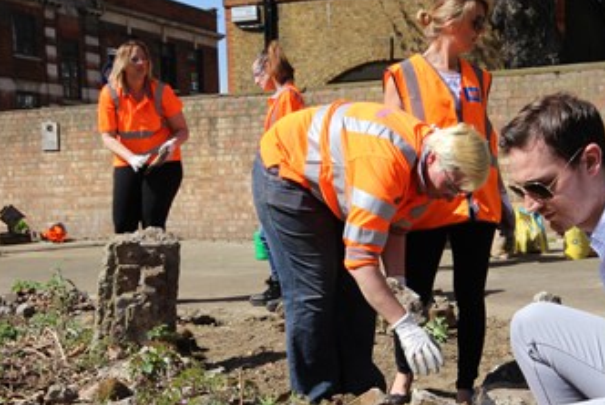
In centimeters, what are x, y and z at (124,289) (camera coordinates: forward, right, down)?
(560, -98, 48)

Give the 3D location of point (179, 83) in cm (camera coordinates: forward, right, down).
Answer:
(4296, -515, -499)

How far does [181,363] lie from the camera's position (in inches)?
191

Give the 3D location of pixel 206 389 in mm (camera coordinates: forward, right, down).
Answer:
(4006, -383, 748)

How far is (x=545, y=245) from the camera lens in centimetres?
1071

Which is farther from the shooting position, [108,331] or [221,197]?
[221,197]

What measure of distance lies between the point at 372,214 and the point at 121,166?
147 inches

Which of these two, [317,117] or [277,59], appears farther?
[277,59]

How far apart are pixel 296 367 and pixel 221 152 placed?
11.1 meters

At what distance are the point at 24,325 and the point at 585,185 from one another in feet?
15.4

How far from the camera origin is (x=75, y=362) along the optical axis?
524 cm

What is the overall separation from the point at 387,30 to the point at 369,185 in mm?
17400

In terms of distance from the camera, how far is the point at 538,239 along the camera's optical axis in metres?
10.9

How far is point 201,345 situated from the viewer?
20.1ft

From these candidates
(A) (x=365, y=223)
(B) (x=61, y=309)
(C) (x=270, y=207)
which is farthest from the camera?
(B) (x=61, y=309)

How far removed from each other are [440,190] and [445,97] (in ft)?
3.76

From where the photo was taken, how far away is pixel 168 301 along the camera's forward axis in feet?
18.8

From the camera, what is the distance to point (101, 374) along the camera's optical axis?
4.90m

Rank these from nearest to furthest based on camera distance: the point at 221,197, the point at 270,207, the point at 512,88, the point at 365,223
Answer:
the point at 365,223
the point at 270,207
the point at 512,88
the point at 221,197

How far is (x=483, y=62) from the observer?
19066mm

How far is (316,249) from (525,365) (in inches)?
50.6

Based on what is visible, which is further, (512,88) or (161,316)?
(512,88)

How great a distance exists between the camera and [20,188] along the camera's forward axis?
17552mm
